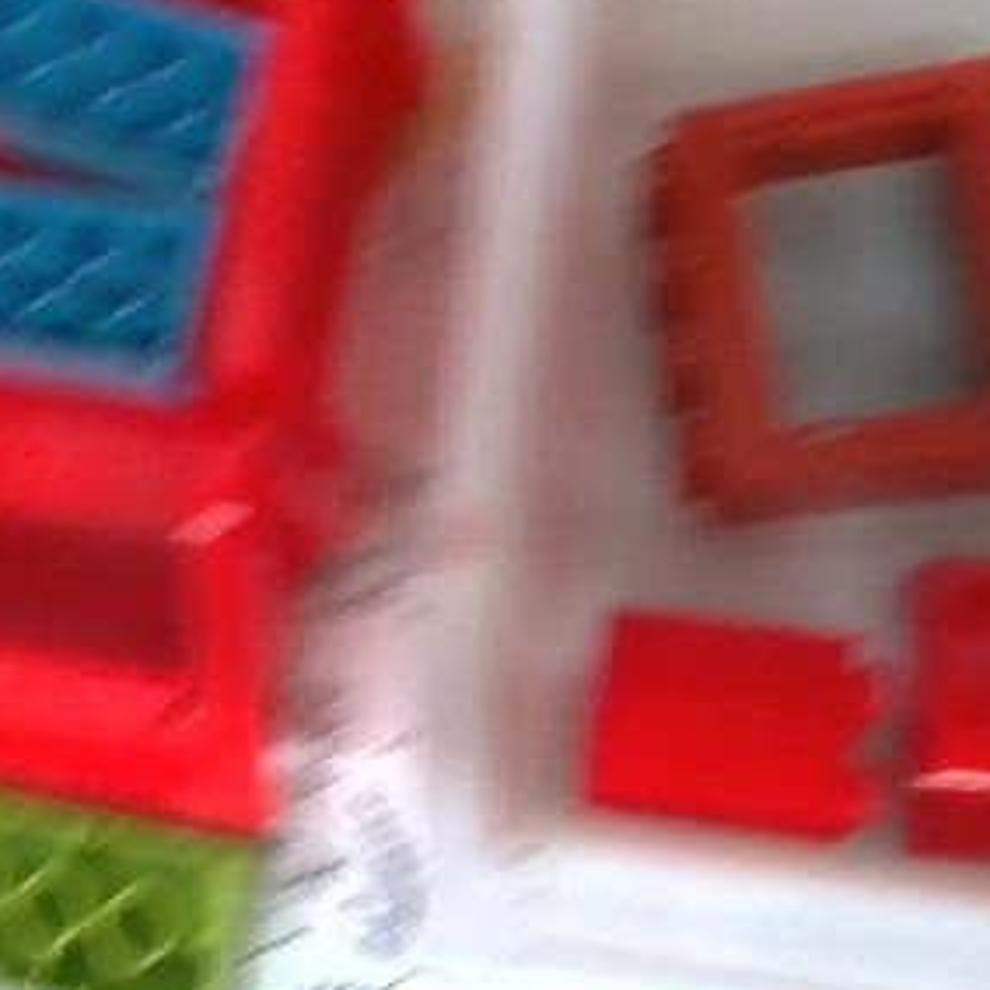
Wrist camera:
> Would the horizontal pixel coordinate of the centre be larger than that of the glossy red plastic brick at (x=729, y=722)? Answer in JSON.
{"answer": "no"}
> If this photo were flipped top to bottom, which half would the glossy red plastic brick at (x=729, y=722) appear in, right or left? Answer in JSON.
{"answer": "right"}
